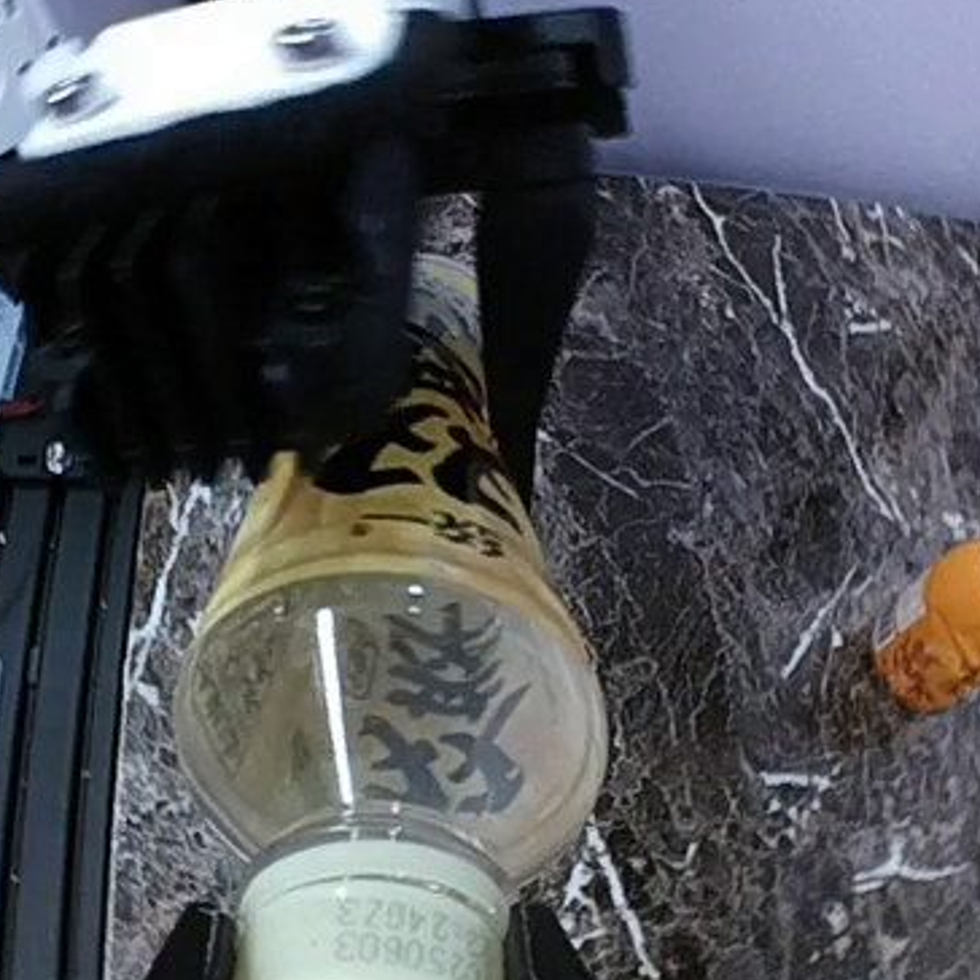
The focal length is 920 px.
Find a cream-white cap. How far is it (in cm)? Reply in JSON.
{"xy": [370, 967], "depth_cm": 8.0}
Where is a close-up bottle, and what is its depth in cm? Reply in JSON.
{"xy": [394, 712], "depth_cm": 10.9}
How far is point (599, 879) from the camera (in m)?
0.369
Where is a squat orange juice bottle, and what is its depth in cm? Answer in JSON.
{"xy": [962, 631], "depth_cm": 35.8}
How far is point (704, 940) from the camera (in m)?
0.354
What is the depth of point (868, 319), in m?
0.554
